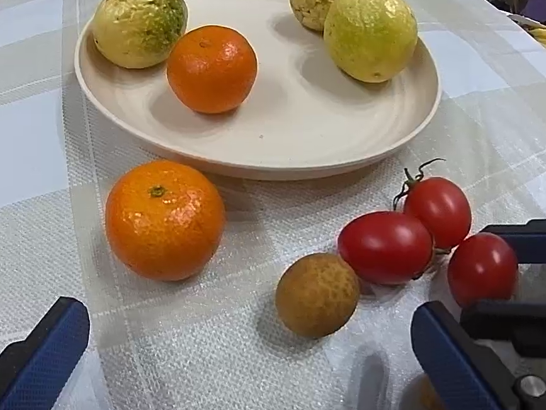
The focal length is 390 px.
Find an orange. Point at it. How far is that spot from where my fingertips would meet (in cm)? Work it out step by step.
Where the fingertips would meet: at (248, 289), depth ≈ 13.1 cm
Orange: at (162, 210), depth ≈ 11.5 cm
Forward = object depth - fingertip depth = 11.5 - 13.1 = -1.6 cm
Right of the fingertips ≈ -2.6 cm
Down from the fingertips ≈ -2.8 cm
Distance = √(forward² + right² + down²) = √((-1.6)² + (-2.6)² + (-2.8)²) = 4.1 cm
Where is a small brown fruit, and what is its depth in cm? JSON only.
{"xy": [320, 289], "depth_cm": 11.1}
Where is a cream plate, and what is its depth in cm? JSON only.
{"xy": [306, 122], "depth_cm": 18.6}
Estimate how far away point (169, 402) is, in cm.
10.8
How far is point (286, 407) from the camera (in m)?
0.110
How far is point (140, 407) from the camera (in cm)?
10.6
